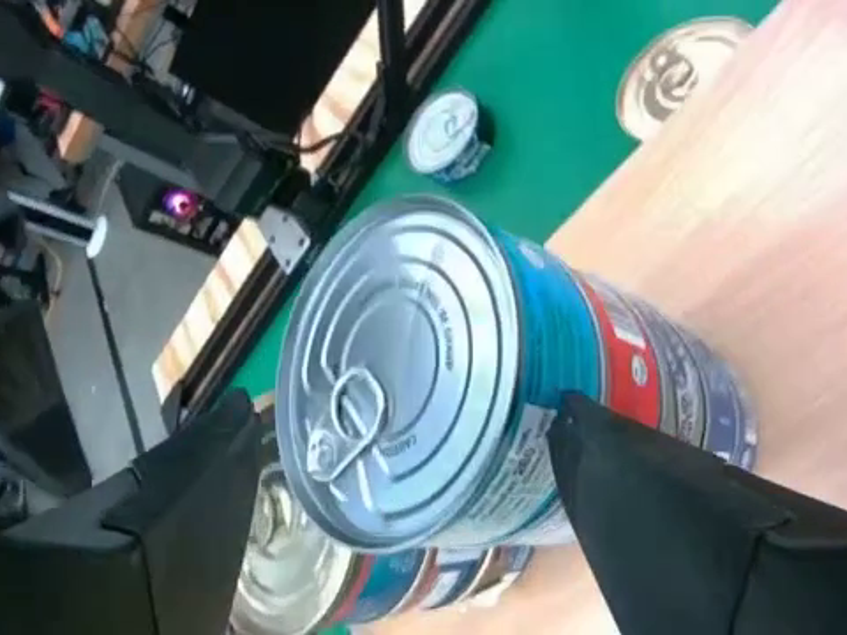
Prompt: Approach-axis distance from fingertips to the gold-lidded tin at 682,62, please.
Response: 31.4 centimetres

Prompt: Gripper needs to face the gold-lidded tin at 682,62. What's the shift across and up/down?
Response: Right 20.7 centimetres, up 9.0 centimetres

